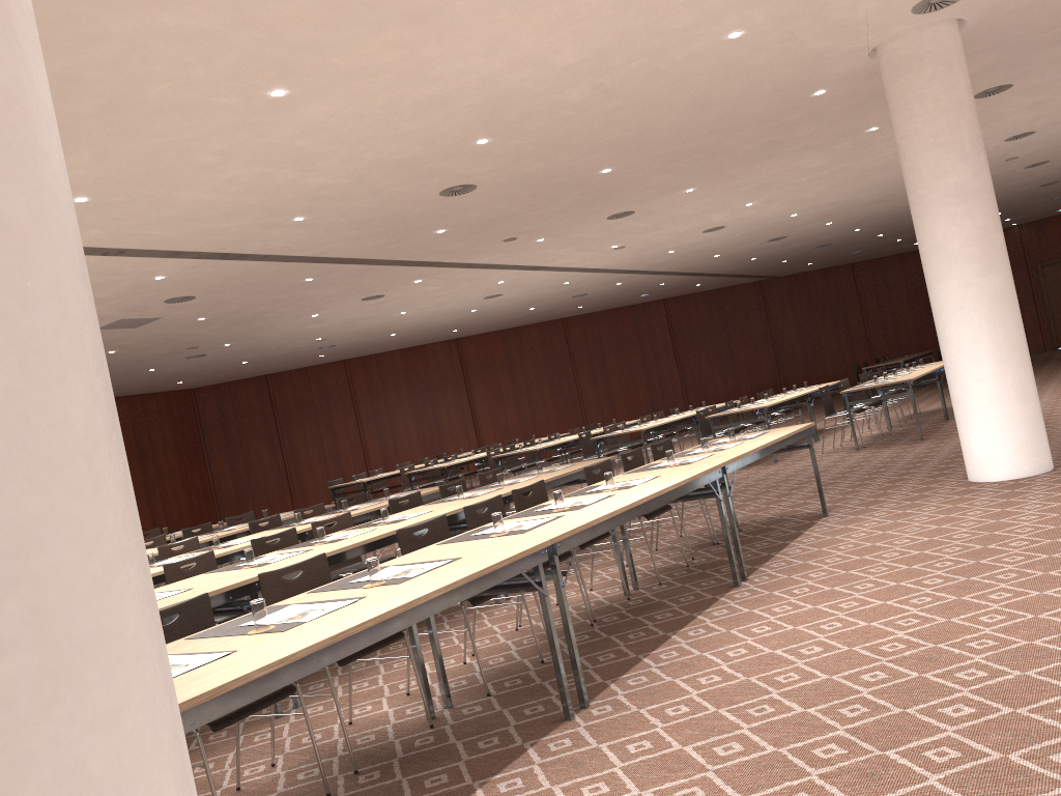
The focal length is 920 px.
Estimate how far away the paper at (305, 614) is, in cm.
367.5
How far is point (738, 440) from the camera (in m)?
8.044
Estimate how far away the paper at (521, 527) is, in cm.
505.3
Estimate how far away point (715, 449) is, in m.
7.477
